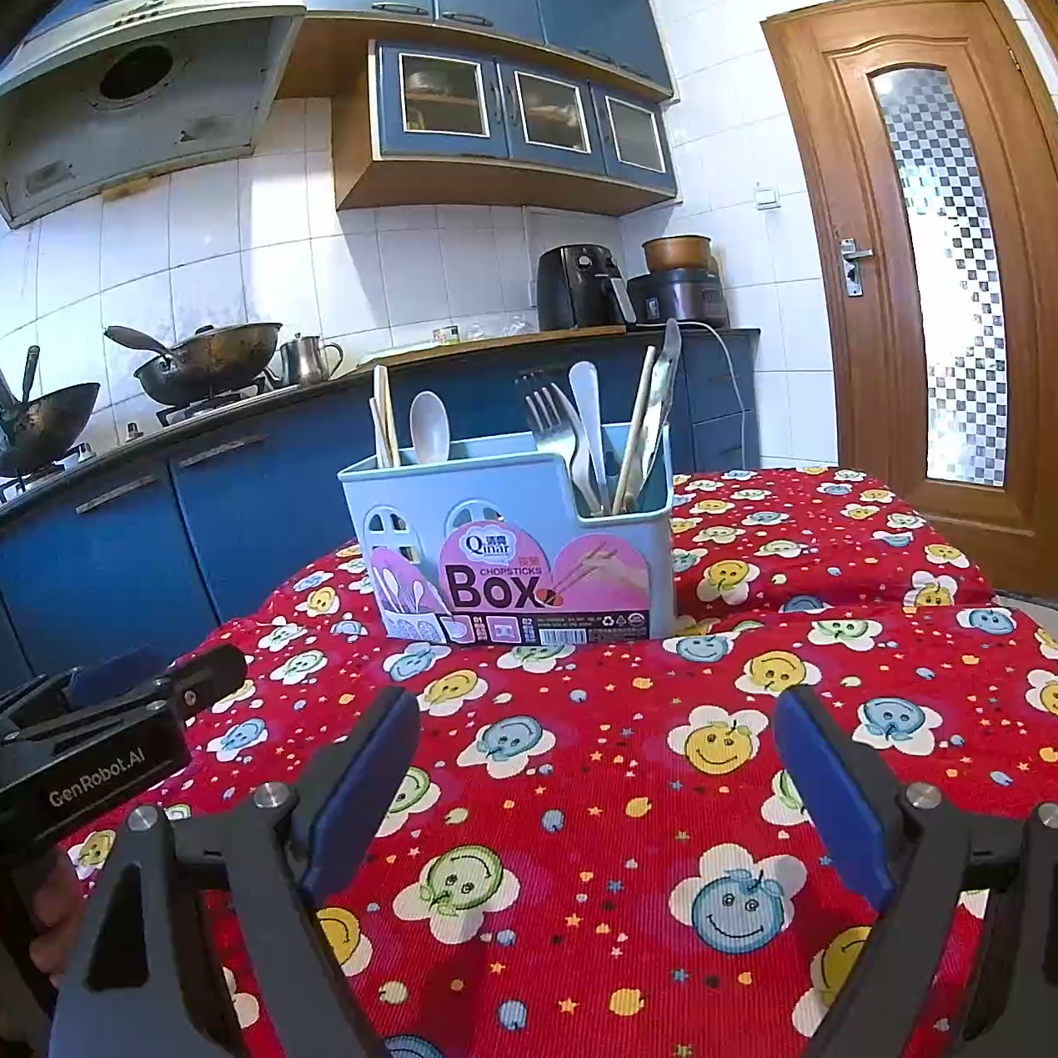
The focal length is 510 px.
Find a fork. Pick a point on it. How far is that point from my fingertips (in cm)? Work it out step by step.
Where the fingertips would meet: pixel (598, 694), depth ≈ 12.9 cm
Fork: pixel (558, 431), depth ≈ 29.2 cm
Ahead = object depth - fingertip depth = 29.2 - 12.9 = 16.3 cm
Right of the fingertips ≈ -2.2 cm
Down from the fingertips ≈ -10.7 cm
Total distance = √(ahead² + right² + down²) = √(16.3² + (-2.2)² + (-10.7)²) = 19.6 cm
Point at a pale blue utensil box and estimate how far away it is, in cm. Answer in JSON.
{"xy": [409, 506], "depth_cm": 26.5}
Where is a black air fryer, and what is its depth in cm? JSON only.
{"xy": [576, 292], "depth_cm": 125.9}
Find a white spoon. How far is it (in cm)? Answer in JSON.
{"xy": [428, 423], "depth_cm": 30.4}
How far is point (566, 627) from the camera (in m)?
0.278
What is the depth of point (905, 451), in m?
1.292
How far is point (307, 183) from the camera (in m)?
0.941
